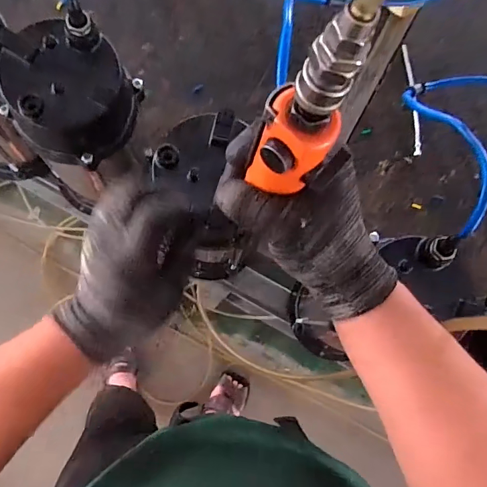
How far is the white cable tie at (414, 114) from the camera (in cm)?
70.4
